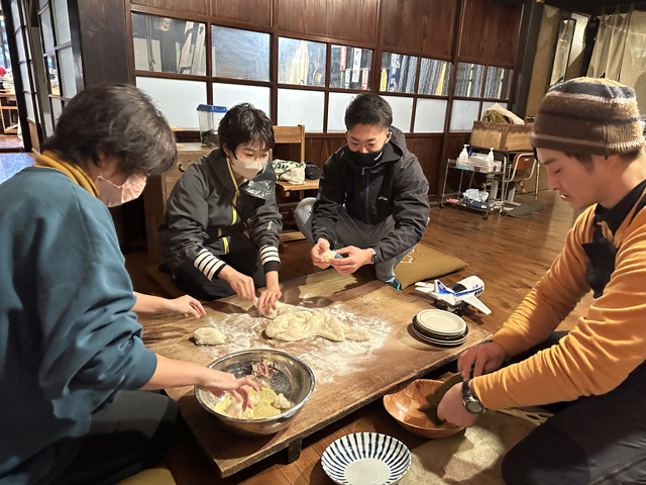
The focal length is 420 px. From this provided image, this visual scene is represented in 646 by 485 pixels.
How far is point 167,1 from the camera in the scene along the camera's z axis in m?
2.96

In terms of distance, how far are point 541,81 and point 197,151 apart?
5333mm

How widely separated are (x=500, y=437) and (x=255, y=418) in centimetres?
89

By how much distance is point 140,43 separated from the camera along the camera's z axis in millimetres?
2934

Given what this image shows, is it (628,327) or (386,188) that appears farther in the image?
(386,188)

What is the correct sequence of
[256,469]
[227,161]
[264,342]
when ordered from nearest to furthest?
[256,469], [264,342], [227,161]

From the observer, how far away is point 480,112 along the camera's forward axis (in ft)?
18.4

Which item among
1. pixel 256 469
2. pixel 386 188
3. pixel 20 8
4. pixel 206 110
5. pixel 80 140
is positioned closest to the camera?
pixel 80 140

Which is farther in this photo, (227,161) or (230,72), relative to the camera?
(230,72)

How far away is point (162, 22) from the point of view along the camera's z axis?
2.99 m

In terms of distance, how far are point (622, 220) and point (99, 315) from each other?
124 cm

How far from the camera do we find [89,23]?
2.59 m

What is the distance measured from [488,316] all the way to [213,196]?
1715mm

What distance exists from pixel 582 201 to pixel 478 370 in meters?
0.58

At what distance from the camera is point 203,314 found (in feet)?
5.30

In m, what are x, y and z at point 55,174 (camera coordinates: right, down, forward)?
(-0.52, -0.13, 0.82)

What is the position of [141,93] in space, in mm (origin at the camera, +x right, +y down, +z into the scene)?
(-407, -334, 942)

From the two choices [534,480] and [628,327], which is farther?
[534,480]

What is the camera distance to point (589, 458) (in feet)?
3.44

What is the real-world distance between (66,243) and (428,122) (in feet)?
15.9

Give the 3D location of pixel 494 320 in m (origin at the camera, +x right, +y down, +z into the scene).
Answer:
(0.99, 0.45, 2.43)

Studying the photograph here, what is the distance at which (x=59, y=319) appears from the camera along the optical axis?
772 mm

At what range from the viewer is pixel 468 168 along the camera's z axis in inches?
194
